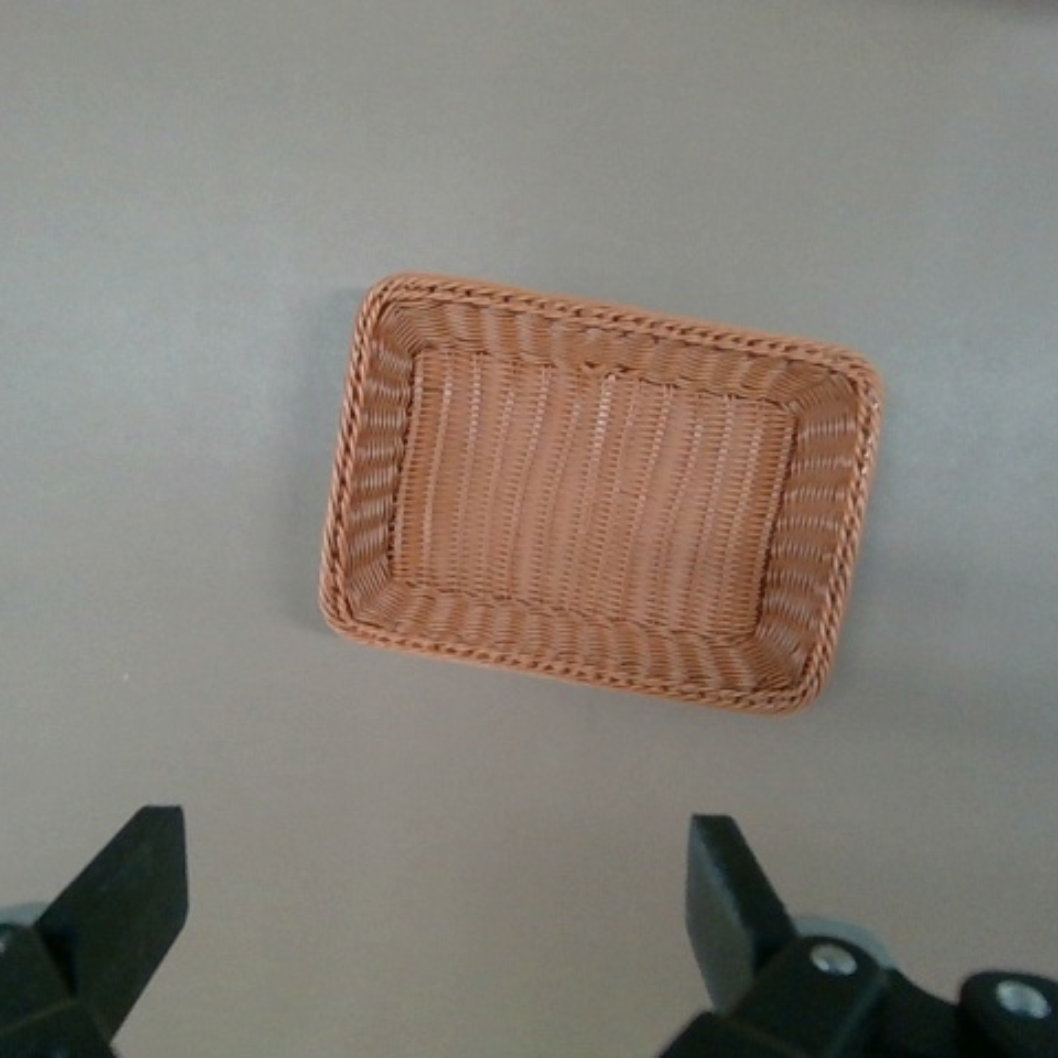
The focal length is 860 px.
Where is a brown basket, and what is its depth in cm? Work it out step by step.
Position in the image: (596, 494)
Edges: (341, 447), (857, 540)
Size in pixels = √((857 − 341)² + (540 − 447)²) = 524 px
Physical size ≈ 34.1 cm
Distance from the camera = focal length × physical size / size in pixels = 860 × 34.1 / 524 = 56.0 cm
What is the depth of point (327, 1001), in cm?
66.3
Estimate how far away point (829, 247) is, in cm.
59.7
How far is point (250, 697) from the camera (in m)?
0.64
